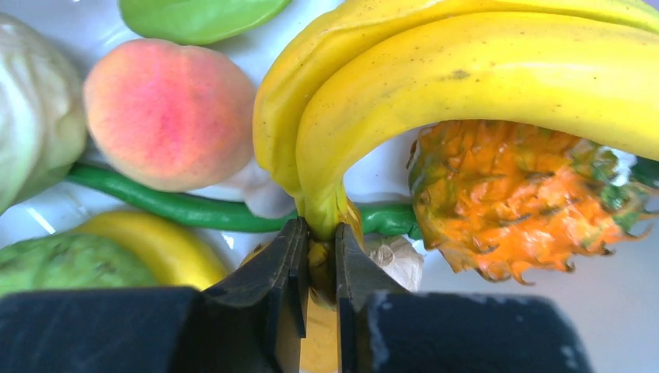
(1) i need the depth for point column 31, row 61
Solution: 0.13 meters.
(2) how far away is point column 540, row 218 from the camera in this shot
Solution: 0.14 meters.
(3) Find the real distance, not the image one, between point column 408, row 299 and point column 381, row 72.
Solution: 0.07 meters.
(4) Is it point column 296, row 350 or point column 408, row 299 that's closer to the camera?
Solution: Point column 408, row 299.
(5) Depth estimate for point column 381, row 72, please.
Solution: 0.09 meters.
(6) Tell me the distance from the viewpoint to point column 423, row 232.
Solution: 0.18 meters.
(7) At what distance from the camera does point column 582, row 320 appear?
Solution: 0.16 meters.
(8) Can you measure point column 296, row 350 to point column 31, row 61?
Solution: 0.15 meters.
